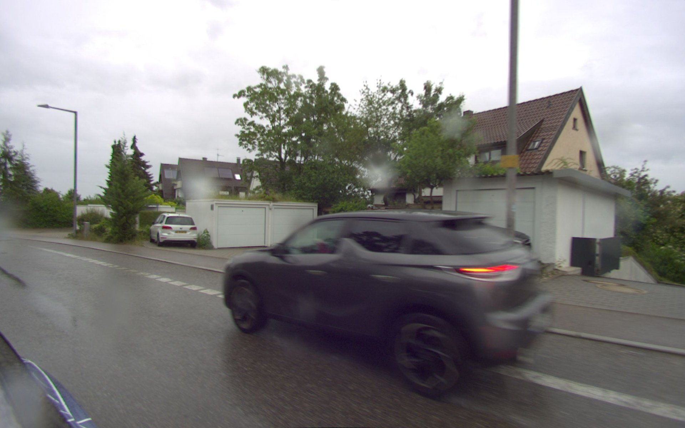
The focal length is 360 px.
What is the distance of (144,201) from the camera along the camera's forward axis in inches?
762

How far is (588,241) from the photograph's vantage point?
3.27 metres

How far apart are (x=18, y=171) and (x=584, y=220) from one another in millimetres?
51438

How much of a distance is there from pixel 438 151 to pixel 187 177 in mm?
48592

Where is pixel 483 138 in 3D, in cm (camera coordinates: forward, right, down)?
(1106, 454, -223)

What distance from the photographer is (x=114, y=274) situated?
9356mm

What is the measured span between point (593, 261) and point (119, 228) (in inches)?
807

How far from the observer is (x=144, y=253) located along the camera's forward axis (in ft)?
45.3

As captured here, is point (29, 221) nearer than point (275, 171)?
No

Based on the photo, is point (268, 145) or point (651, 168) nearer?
point (651, 168)

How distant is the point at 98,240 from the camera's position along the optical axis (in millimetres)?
20650

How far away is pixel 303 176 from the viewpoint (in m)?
25.9

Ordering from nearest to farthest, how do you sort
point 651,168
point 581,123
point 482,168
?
point 482,168 → point 651,168 → point 581,123

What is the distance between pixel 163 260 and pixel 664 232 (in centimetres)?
2049

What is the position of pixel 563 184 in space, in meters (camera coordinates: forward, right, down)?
(8.98, 5.71, -0.70)

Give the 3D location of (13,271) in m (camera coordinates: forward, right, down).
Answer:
(10.25, -9.33, 1.64)

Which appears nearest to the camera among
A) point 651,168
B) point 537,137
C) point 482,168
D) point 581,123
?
point 482,168

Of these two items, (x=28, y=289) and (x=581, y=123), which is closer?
(x=28, y=289)

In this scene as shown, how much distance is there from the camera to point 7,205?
37824mm

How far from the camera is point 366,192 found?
89.5 ft

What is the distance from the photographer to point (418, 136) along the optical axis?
45.8ft

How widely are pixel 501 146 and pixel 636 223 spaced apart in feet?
39.2

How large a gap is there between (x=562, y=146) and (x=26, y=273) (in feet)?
80.3
